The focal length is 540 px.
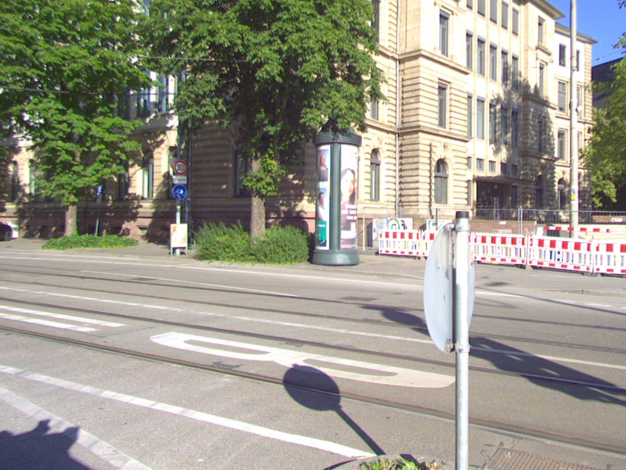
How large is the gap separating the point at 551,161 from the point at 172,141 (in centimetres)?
3153

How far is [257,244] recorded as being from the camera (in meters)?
19.6

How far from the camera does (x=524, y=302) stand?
33.8 feet

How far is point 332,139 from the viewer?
59.1 feet

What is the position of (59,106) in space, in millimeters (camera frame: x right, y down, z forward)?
(-11179, -5563, 25143)

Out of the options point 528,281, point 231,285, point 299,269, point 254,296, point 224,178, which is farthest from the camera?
point 224,178

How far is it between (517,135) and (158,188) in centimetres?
2755

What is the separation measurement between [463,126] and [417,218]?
7.91m

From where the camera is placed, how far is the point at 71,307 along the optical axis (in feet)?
32.0

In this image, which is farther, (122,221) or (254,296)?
(122,221)

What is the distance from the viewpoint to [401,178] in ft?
108

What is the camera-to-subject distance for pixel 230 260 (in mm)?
19857

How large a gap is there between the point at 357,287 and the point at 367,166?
18459mm

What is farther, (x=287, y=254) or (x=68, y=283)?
(x=287, y=254)

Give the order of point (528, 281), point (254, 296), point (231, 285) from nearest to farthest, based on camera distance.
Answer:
point (254, 296)
point (231, 285)
point (528, 281)

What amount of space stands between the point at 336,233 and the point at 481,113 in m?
24.8

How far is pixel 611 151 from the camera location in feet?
88.6

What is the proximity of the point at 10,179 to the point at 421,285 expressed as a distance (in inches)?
1497

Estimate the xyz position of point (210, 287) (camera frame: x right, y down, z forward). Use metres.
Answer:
(-2.25, 1.14, 12.49)

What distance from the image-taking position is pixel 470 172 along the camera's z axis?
37.1 metres

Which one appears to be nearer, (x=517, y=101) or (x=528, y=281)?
(x=528, y=281)

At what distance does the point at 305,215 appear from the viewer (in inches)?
999

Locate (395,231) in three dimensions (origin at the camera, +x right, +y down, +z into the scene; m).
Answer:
(3.97, -0.19, 25.94)
